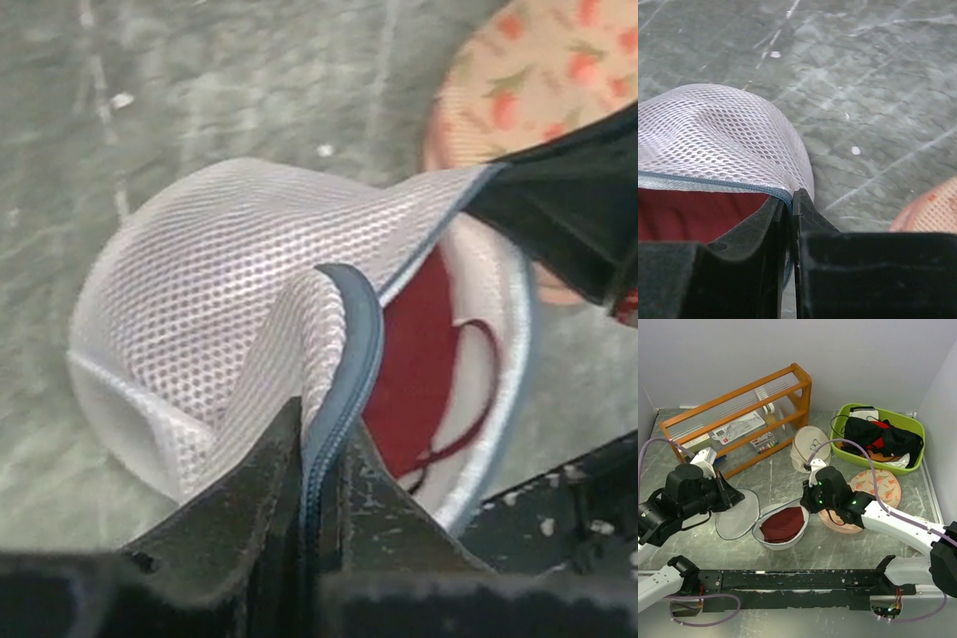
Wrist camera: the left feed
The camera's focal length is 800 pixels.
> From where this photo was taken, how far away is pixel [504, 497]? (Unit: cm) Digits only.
50.1
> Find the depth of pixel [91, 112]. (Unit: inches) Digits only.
14.3
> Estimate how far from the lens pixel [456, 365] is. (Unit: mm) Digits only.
341
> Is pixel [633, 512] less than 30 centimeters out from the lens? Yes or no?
No
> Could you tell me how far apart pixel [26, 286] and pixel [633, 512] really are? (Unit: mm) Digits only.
437
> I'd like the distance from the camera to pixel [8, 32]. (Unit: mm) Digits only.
345
